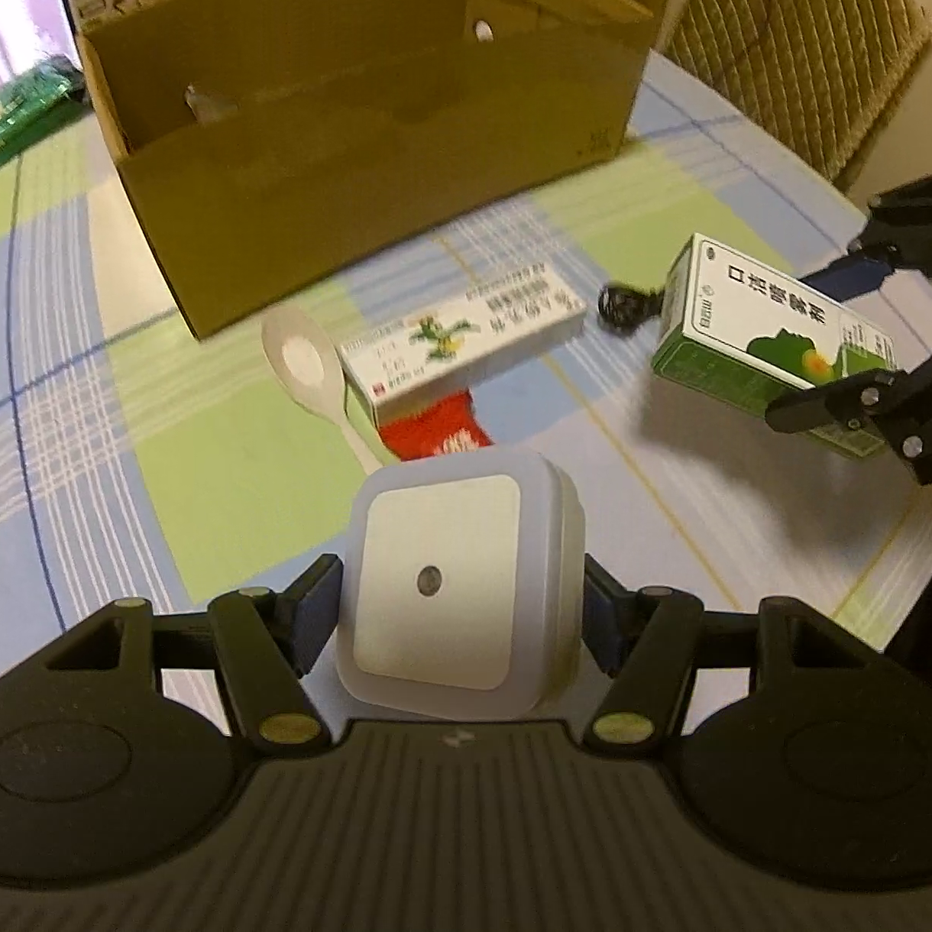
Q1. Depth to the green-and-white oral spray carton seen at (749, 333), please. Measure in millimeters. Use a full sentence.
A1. The depth of the green-and-white oral spray carton seen at (749, 333) is 193 millimeters.

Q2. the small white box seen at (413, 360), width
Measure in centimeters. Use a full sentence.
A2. Measured across, the small white box seen at (413, 360) comes to 4.5 centimeters.

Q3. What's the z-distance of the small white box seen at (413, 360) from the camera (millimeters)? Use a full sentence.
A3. Measured from the camera, the small white box seen at (413, 360) is 268 millimeters away.

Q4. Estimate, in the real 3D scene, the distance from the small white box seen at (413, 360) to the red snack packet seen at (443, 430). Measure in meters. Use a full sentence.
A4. Going straight from the small white box seen at (413, 360) to the red snack packet seen at (443, 430) covers 0.038 meters.

